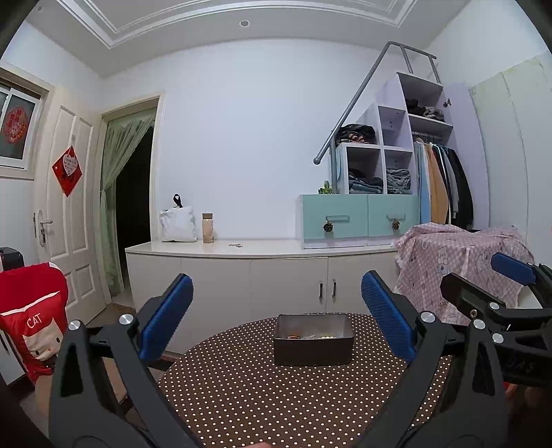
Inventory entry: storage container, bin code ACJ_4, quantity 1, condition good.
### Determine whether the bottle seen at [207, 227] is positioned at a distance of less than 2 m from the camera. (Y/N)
Y

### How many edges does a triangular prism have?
A triangular prism has nine edges.

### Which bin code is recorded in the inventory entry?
Bin code ACJ_4

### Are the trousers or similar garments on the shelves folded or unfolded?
The garments lying on the shelves are folded.

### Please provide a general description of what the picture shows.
The picture shows a high-ceilinged room with a dotted round surface holding a dark open box, white cabinets, and shelves of clothing, with black and blue gripper parts in the foreground.

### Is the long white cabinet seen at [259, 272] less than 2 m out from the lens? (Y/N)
Y

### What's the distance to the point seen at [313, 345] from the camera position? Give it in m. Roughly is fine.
0.3 m

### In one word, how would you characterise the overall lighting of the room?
Bright

